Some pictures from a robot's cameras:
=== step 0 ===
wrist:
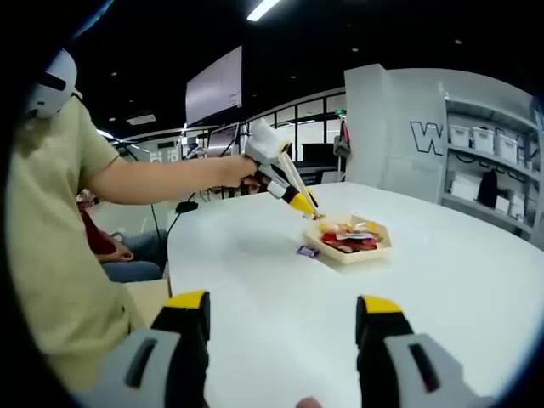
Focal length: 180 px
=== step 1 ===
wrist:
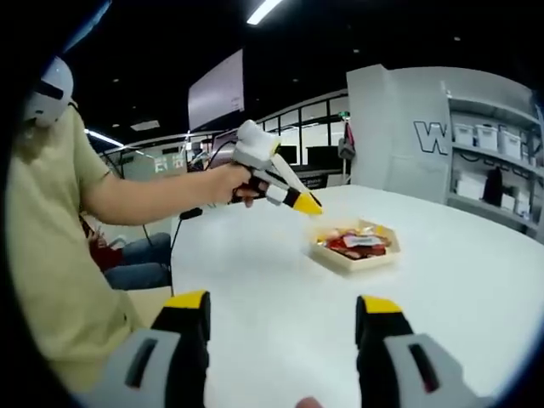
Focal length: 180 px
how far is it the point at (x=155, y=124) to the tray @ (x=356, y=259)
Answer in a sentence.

They're about 5.72 meters apart.

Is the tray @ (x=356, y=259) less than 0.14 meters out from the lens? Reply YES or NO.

NO

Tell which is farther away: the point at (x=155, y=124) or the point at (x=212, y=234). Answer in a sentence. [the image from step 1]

The point at (x=155, y=124) is further.

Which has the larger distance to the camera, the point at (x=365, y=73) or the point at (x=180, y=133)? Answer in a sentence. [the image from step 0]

The point at (x=180, y=133) is further.

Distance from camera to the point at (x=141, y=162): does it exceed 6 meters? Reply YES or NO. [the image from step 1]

NO

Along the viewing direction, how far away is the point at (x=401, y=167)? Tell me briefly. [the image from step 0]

2.01 meters, roughly.

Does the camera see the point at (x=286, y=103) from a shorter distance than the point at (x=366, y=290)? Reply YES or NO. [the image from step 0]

NO

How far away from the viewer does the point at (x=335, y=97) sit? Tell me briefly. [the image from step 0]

3.10 meters from the camera.

